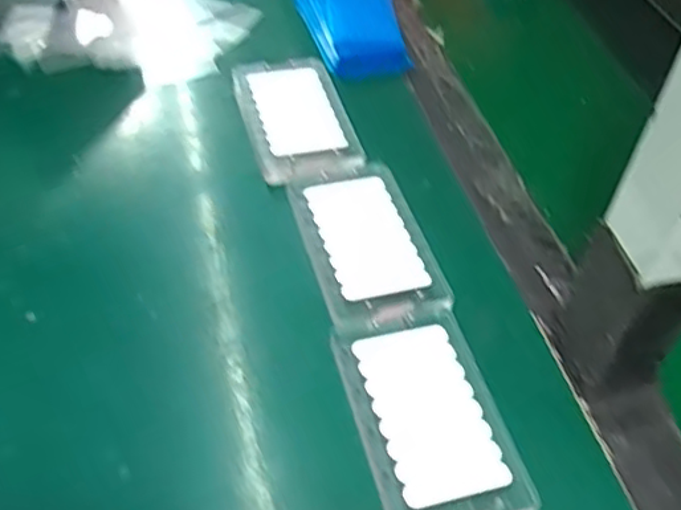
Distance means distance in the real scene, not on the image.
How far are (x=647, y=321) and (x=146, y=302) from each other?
26.3 centimetres

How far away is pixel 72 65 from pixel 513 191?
13.61 inches

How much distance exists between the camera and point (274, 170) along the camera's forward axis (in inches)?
19.77

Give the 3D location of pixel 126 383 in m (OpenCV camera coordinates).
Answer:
(-0.108, 0.065, 0.385)

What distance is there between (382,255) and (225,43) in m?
0.215

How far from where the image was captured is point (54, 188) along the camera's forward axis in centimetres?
49.0

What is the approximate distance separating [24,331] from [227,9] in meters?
0.351

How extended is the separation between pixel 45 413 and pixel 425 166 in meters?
0.282

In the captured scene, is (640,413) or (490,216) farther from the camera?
(490,216)

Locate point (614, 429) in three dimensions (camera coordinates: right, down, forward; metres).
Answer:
(0.139, 0.089, 0.378)

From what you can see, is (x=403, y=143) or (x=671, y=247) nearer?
(x=671, y=247)

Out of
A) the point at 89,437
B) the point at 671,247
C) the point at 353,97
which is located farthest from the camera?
the point at 353,97

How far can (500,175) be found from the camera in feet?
1.687

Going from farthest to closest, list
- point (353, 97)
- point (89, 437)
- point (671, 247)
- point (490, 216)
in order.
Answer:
point (353, 97) → point (490, 216) → point (89, 437) → point (671, 247)

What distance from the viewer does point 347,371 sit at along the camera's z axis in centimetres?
38.9

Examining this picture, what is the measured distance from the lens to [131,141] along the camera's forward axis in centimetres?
52.5

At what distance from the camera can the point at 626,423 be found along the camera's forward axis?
38.0 cm

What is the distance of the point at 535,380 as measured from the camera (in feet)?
1.423

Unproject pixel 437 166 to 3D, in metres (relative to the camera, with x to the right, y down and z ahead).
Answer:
(0.066, -0.060, 0.514)

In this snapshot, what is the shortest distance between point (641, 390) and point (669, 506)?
0.062m

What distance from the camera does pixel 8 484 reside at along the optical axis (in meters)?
0.351

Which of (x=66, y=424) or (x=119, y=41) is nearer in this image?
(x=66, y=424)

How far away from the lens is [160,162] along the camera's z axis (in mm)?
503
